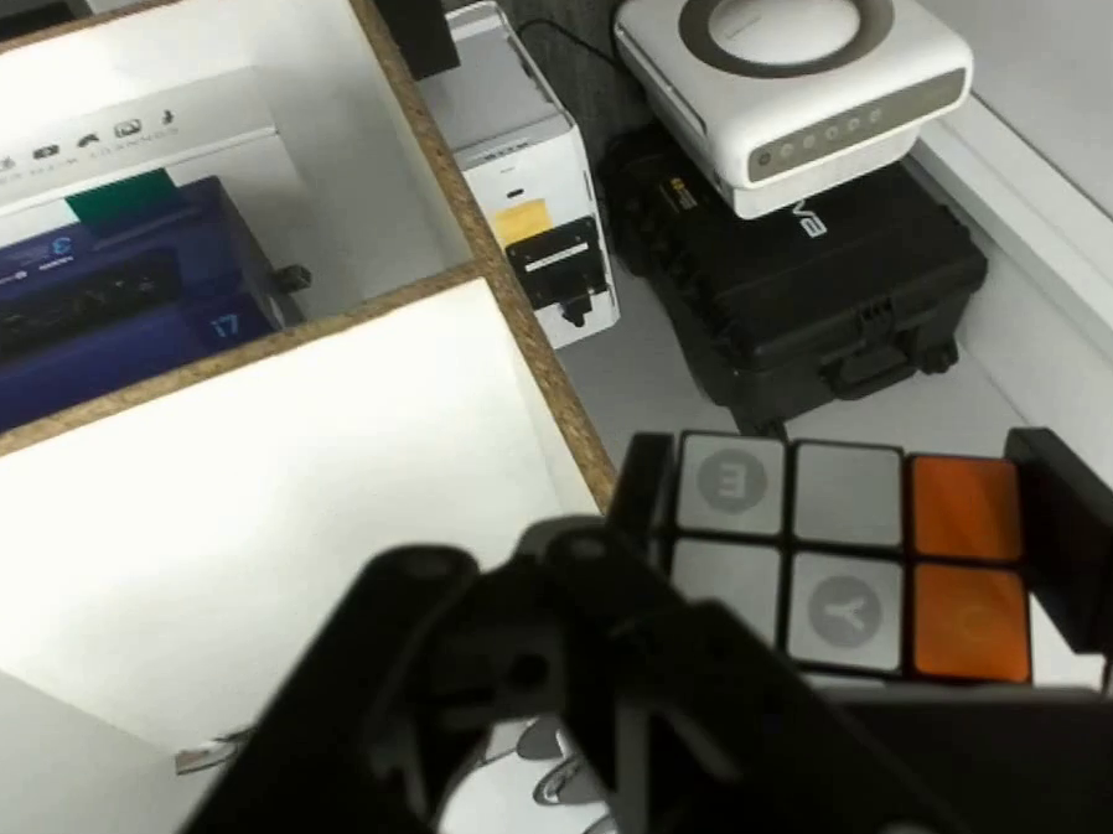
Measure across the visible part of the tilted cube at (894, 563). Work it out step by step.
True size ≈ 5.8 cm
Opposite edges: (670, 547), (1019, 572)
Size in the image = sqrt((1019 - 670)^2 + (572 - 547)^2) = 350 px
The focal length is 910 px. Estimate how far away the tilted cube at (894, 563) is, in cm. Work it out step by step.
Depth = focal length * true size / size in the image = 910 * 5.8 / 350 = 15.1 cm
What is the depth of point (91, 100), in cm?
46.7
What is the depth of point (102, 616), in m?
0.433
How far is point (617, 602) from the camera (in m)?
0.105
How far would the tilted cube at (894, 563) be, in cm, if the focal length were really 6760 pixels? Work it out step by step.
Depth = focal length * true size / size in the image = 6760 * 5.8 / 350 = 112.0 cm
